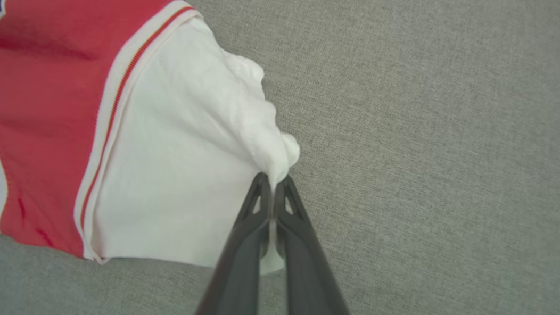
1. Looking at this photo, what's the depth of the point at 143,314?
About 6.0 in
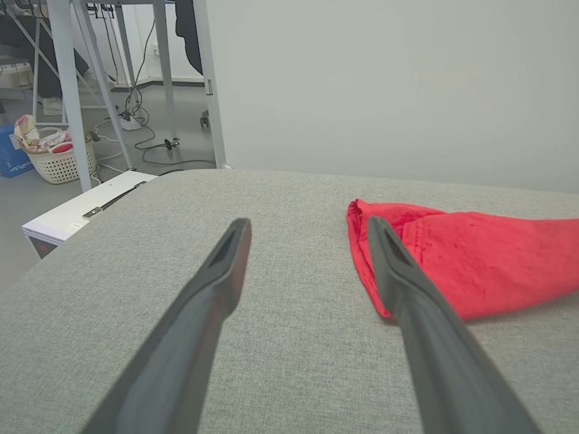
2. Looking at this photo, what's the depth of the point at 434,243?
About 10.6 in
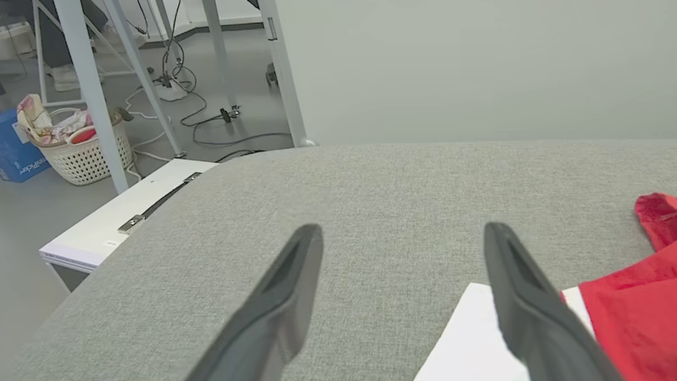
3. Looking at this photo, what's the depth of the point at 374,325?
About 9.4 in
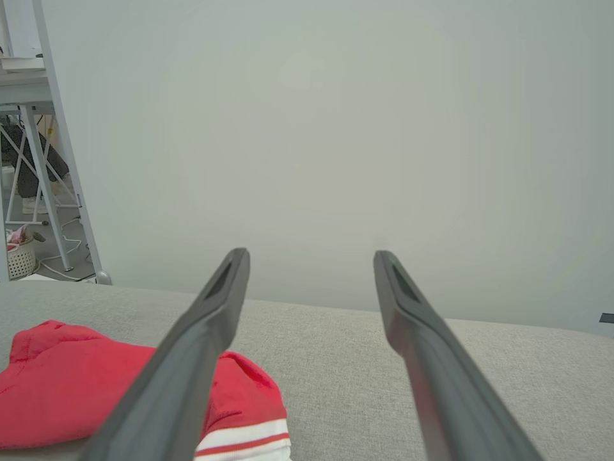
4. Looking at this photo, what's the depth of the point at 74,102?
About 26.9 in
